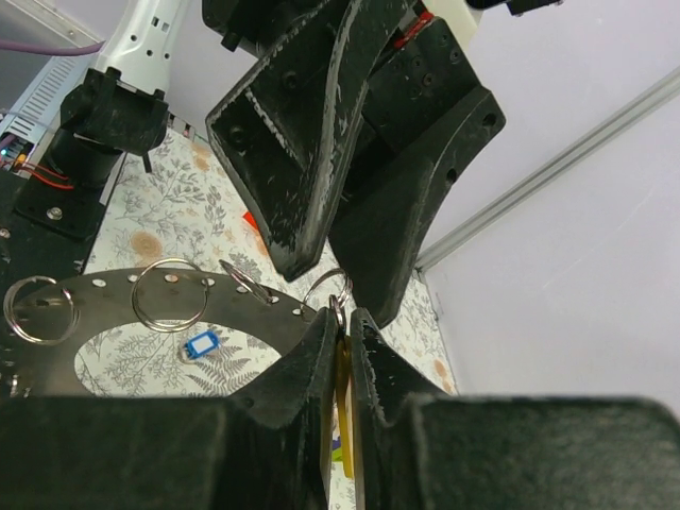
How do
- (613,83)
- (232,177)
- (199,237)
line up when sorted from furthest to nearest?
(613,83), (199,237), (232,177)

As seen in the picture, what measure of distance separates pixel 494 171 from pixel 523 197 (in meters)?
0.09

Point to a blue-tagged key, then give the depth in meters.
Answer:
[201, 345], 0.524 meters

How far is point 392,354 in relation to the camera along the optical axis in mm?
101

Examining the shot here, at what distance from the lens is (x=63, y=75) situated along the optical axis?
623mm

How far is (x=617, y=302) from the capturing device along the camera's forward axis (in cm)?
77.7

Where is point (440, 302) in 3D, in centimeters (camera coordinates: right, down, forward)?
(23.8, 11.2, 108.4)

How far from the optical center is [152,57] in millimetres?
455

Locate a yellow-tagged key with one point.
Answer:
(344, 403)

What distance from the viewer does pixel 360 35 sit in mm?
163

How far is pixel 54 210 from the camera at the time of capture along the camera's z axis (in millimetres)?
482

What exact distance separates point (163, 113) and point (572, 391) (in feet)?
2.47

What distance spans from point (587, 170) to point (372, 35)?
3.008 feet

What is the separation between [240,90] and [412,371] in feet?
0.45

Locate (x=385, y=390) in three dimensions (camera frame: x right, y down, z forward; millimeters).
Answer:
(8, 24, 80)

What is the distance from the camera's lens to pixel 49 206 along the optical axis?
485 millimetres

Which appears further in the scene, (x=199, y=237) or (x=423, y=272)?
(x=423, y=272)

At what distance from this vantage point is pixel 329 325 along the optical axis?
123 millimetres
